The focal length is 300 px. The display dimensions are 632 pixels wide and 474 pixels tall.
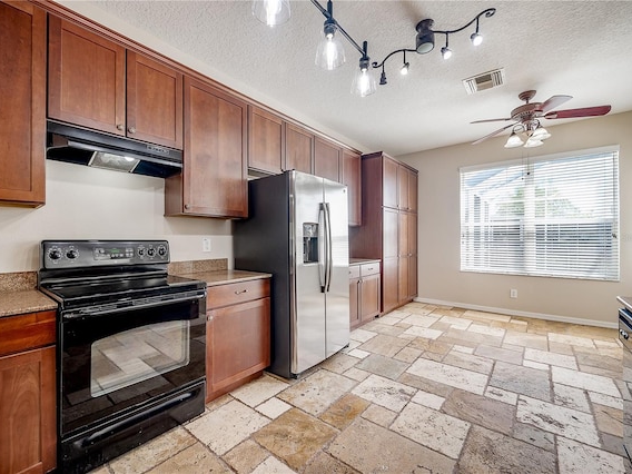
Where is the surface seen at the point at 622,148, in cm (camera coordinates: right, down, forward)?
(392, -114, 396)

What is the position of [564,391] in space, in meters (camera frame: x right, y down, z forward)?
(1.97, 1.22, 2.43)

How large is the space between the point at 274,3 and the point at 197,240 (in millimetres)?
1931

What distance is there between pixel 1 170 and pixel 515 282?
5755 mm

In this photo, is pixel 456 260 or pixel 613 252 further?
pixel 456 260

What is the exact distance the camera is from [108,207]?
211 centimetres

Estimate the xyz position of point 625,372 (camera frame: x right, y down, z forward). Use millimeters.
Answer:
(1573, 687, 1572)

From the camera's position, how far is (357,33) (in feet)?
7.43

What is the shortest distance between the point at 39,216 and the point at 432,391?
3.05m

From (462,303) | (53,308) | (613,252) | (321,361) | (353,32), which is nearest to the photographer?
(53,308)

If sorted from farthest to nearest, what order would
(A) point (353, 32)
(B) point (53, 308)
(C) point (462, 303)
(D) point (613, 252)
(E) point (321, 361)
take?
(C) point (462, 303) → (D) point (613, 252) → (E) point (321, 361) → (A) point (353, 32) → (B) point (53, 308)

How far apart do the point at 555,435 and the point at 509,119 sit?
292 cm

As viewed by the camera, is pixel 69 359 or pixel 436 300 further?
pixel 436 300

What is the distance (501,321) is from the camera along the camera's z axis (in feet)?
14.3

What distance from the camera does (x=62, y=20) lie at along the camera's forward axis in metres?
1.67

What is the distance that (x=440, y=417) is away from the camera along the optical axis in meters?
2.04

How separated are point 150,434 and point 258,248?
152 cm

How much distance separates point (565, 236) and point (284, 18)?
4.80 meters

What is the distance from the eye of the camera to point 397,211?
15.8ft

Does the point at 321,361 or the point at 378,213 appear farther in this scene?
the point at 378,213

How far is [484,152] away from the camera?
488 centimetres

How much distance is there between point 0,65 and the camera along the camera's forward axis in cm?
146

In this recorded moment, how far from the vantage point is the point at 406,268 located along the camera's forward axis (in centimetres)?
510
